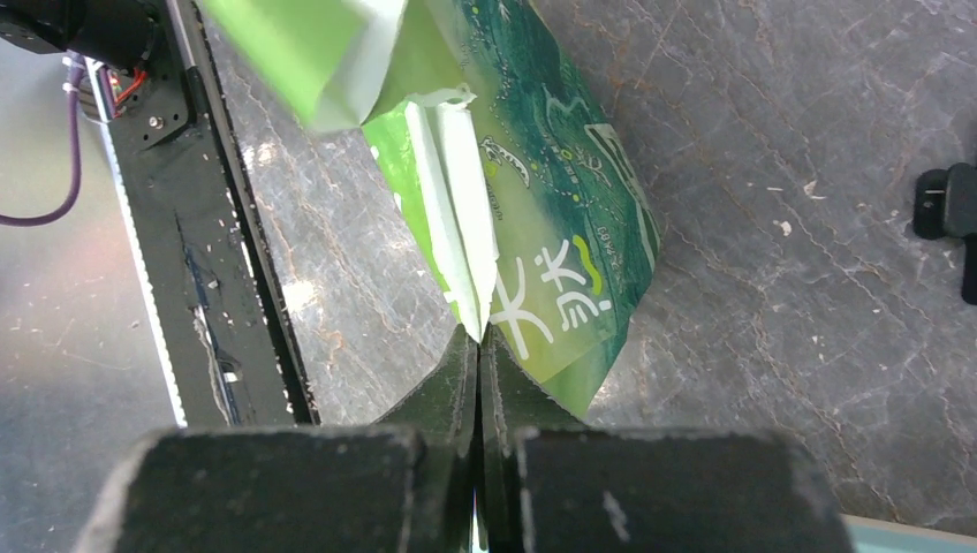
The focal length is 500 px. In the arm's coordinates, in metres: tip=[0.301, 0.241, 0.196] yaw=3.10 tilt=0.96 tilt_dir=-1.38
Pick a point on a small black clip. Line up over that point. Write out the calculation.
Small black clip: pixel (945, 210)
Going straight down, the gripper lands at: (572, 314)
Offset right in the picture ≈ 0.188 m
Offset up in the picture ≈ 0.051 m
Picture right, in the arm's axes = (cos(yaw), sin(yaw)) = (cos(3.10), sin(3.10)) = (-0.999, 0.042)
Picture up, in the arm's axes = (-sin(yaw), cos(yaw)) = (-0.042, -0.999)
Move = offset right × picture right + offset up × picture up = 0.188 × (-0.999, 0.042) + 0.051 × (-0.042, -0.999) = (-0.190, -0.043) m
Target = tip + move = (0.301, 0.241) + (-0.190, -0.043) = (0.111, 0.198) m
Distance to move = √((-0.190)² + (-0.043)²) = 0.195 m
Lined up already (within 0.02 m)? 0.195 ≥ 0.02, so no
